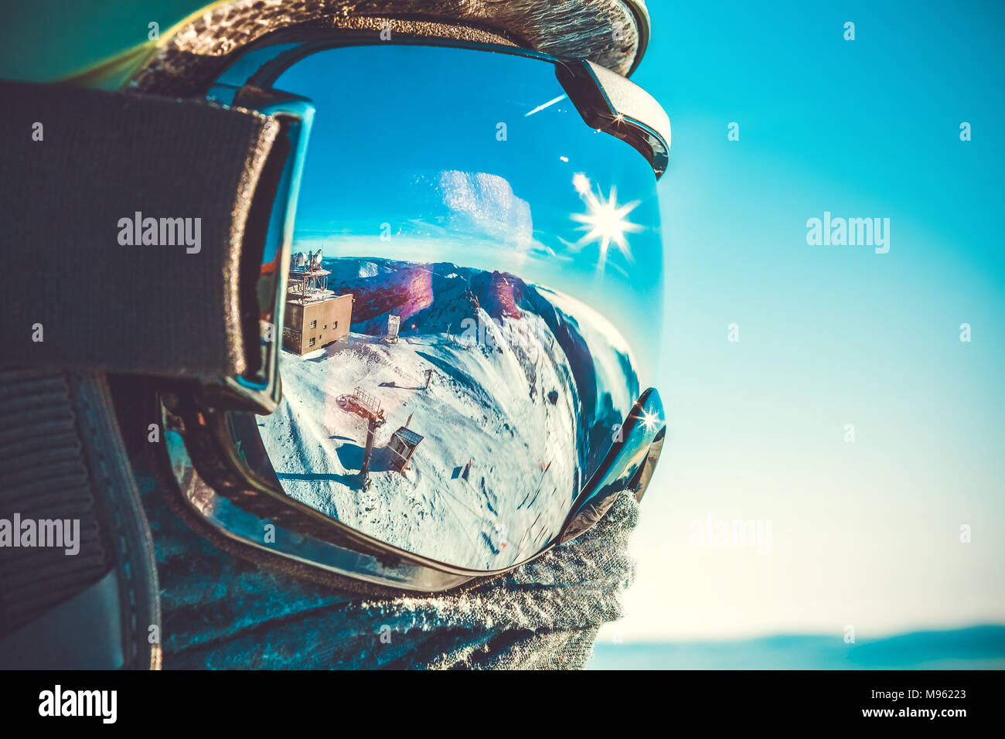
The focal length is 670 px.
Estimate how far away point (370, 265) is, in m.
0.124
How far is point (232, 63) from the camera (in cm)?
11.7
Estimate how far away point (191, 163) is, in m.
0.107
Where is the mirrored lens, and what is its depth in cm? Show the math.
Pixel: (458, 303)
Endpoints: (454, 564), (466, 49)
Size in pixels = sqrt((466 - 454)^2 + (564 - 49)^2) = 515 px
Physical size: about 10.2 cm
Depth = focal length * physical size / size in pixels = 670 * 10.2 / 515 = 13.3 cm
